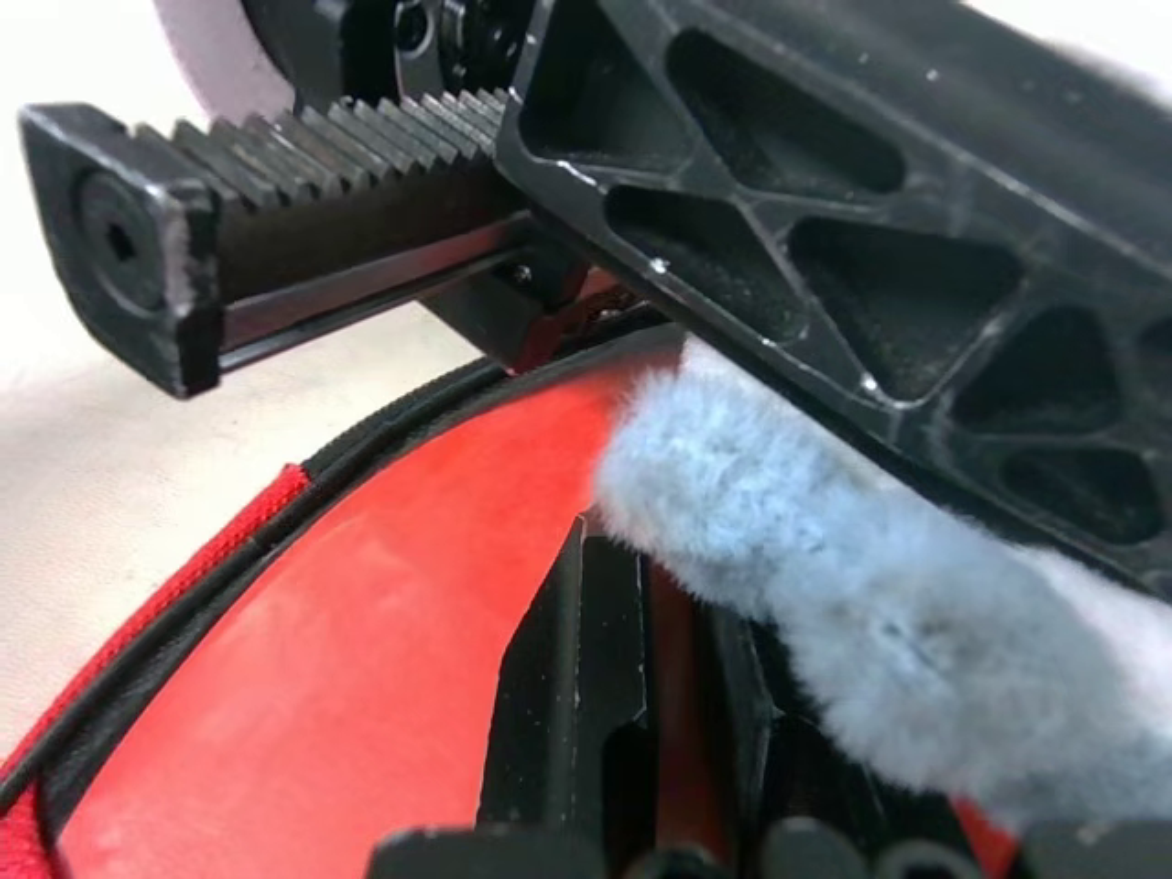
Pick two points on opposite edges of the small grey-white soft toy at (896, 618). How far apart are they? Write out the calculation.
Real size ~ 1.9 cm
Edges: (832, 733), (953, 517)
Size in pixels = sqrt((953 - 832)**2 + (733 - 517)**2) = 248 px
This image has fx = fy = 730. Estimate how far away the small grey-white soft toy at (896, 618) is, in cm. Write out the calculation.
Depth = focal length * real size / size in pixels = 730 * 1.9 / 248 = 5.6 cm
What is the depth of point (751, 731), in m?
0.06
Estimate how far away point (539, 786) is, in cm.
5.5
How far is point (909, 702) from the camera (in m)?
0.06
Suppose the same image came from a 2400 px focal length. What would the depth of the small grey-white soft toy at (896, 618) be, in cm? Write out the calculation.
Depth = focal length * real size / size in pixels = 2400 * 1.9 / 248 = 18.4 cm
